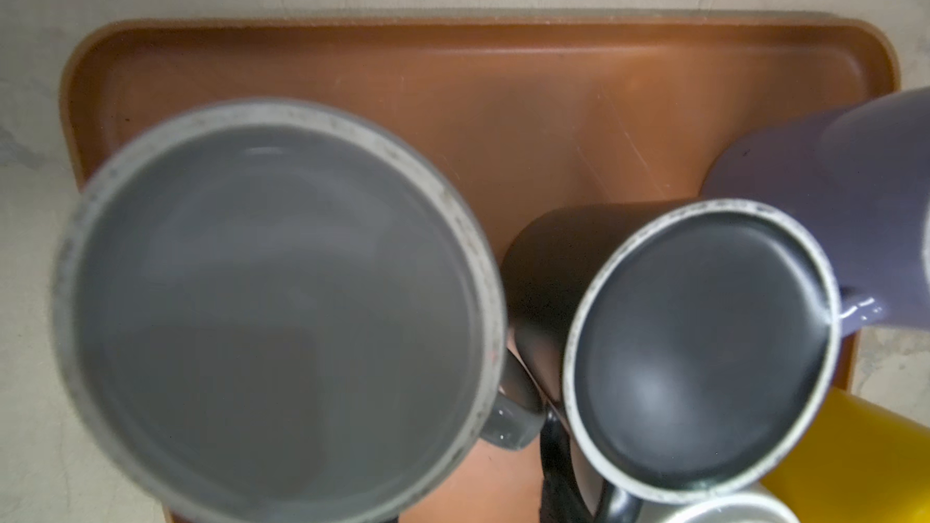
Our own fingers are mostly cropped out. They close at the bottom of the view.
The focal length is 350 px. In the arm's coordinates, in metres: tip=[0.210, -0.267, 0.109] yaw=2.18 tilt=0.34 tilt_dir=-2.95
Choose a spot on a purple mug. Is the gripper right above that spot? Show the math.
Purple mug: at (883, 173)
Where the gripper would land: (451, 368)
Gap right in the image ≈ 0.137 m
Gap up in the image ≈ 0.083 m
Image right, in the arm's axes = (cos(yaw), sin(yaw)) = (cos(2.18), sin(2.18)) = (-0.572, 0.820)
Image up, in the arm's axes = (-sin(yaw), cos(yaw)) = (-0.820, -0.572)
Move = gap right · image right + gap up · image up = 0.137 · (-0.572, 0.820) + 0.083 · (-0.820, -0.572) = (-0.146, 0.065) m
New position = tip + move = (0.210, -0.267) + (-0.146, 0.065) = (0.064, -0.202) m
Length of the move = √((-0.146)² + 0.065²) = 0.160 m
Lined up (within 0.02 m)? 0.160 ≥ 0.02, so no
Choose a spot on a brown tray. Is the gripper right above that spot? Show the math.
Brown tray: at (554, 113)
Where the gripper would land: (451, 368)
Gap right in the image ≈ 0.051 m
Gap up in the image ≈ 0.120 m
Image right, in the arm's axes = (cos(yaw), sin(yaw)) = (cos(2.18), sin(2.18)) = (-0.572, 0.820)
Image up, in the arm's axes = (-sin(yaw), cos(yaw)) = (-0.820, -0.572)
Move = gap right · image right + gap up · image up = 0.051 · (-0.572, 0.820) + 0.120 · (-0.820, -0.572) = (-0.128, -0.027) m
New position = tip + move = (0.210, -0.267) + (-0.128, -0.027) = (0.082, -0.294) m
Length of the move = √((-0.128)² + (-0.027)²) = 0.131 m
Lined up (within 0.02 m)? 0.131 ≥ 0.02, so no
